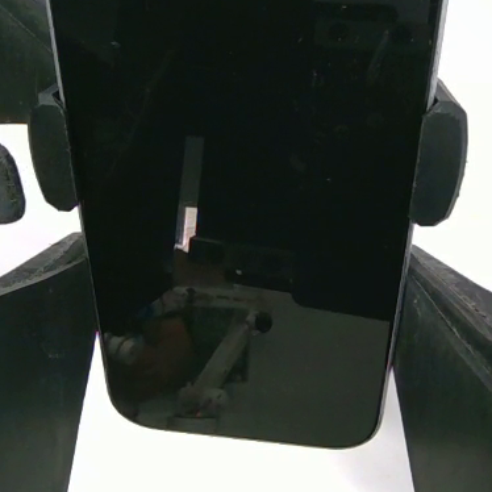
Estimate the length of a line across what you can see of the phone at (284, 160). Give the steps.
Physical size ≈ 6.8 cm
Opposite edges: (73, 160), (416, 160)
Size in pixels = 416 - 73 = 343 px
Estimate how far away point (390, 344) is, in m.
0.13
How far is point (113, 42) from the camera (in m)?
0.11
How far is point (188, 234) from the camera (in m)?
0.12
